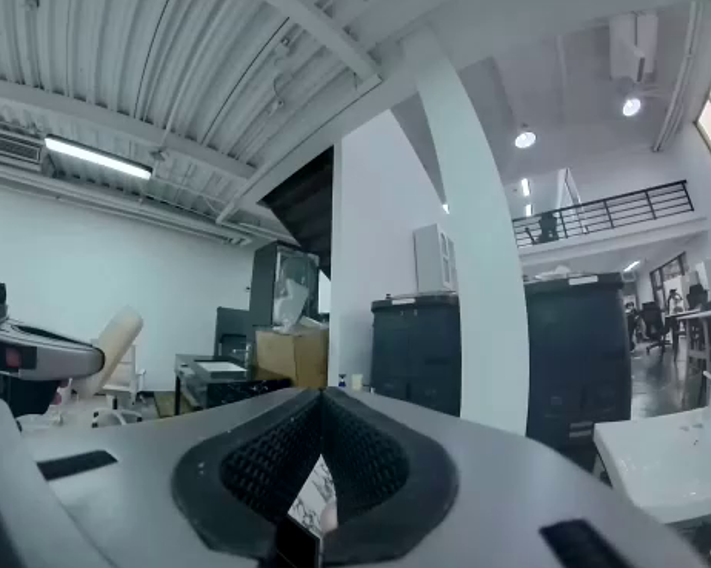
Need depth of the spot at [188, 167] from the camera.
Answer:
2.185 m
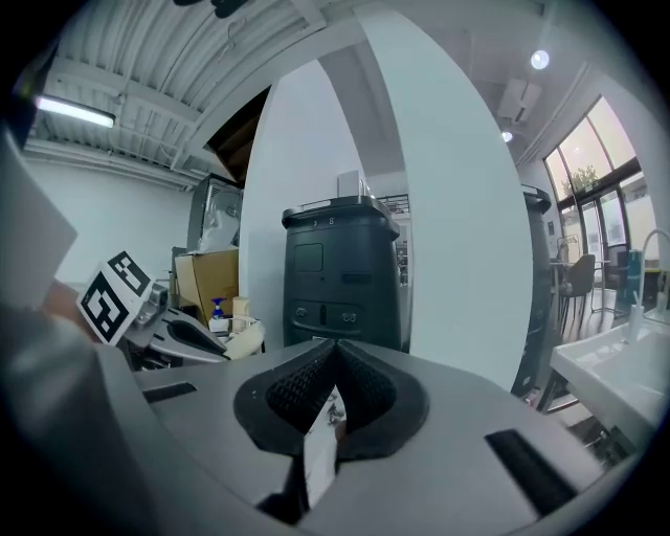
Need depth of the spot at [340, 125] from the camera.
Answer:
2.063 m
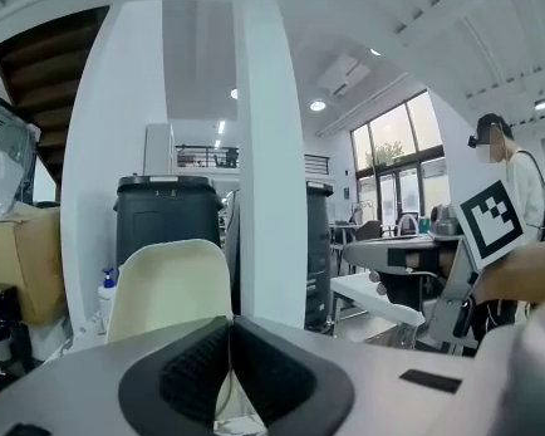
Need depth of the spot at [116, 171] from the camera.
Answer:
0.977 m
